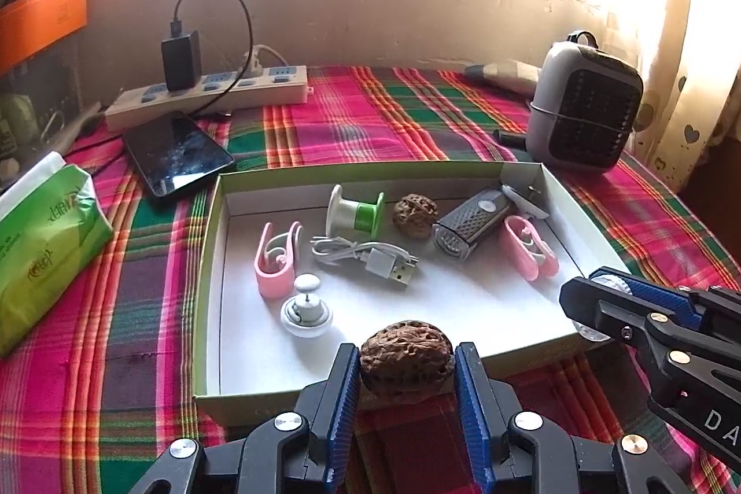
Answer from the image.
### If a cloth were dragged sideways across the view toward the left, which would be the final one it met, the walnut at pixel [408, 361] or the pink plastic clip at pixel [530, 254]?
The walnut.

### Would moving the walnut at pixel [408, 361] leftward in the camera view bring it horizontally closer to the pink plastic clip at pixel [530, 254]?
No.

